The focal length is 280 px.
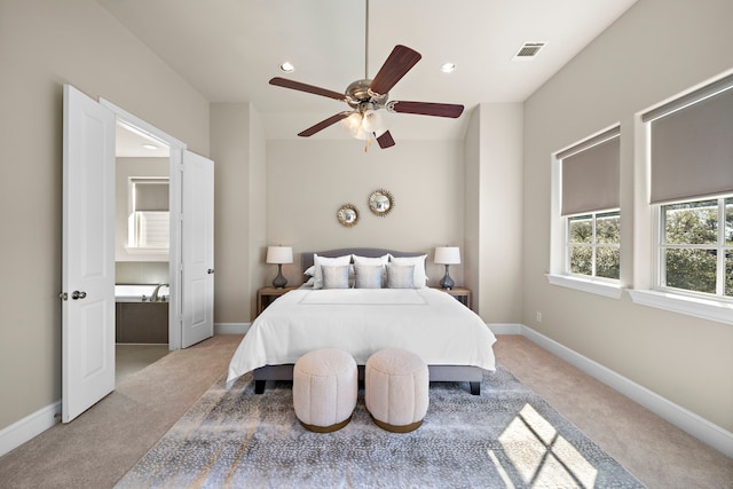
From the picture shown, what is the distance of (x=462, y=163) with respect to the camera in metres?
4.42

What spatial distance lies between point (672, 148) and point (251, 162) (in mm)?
4292

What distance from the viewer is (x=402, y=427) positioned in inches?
72.3

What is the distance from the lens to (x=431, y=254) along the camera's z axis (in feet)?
14.5

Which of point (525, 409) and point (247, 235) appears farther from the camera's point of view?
point (247, 235)

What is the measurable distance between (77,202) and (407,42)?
2.99 meters

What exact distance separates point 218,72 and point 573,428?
15.1 feet

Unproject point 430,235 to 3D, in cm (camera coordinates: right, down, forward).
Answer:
(100, -14, 442)

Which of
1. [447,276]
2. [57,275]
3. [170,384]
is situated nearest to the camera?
[57,275]

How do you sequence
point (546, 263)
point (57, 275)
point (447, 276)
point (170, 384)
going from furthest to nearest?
point (447, 276) → point (546, 263) → point (170, 384) → point (57, 275)

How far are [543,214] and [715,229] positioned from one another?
1579 millimetres

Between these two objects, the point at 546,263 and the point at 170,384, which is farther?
the point at 546,263

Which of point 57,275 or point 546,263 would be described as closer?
point 57,275

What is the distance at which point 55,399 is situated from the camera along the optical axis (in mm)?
1981

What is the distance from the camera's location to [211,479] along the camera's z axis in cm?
149

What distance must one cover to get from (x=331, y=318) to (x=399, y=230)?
2.41m

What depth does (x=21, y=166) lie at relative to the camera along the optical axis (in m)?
1.80

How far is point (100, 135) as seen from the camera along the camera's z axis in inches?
87.1

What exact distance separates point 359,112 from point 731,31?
90.8 inches

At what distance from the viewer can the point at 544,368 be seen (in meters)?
2.83

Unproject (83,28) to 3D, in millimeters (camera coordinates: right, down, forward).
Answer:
(-2191, -1673, 2176)

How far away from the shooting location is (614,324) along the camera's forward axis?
8.07ft

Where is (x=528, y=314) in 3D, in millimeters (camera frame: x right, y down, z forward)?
(2142, 923, 3721)
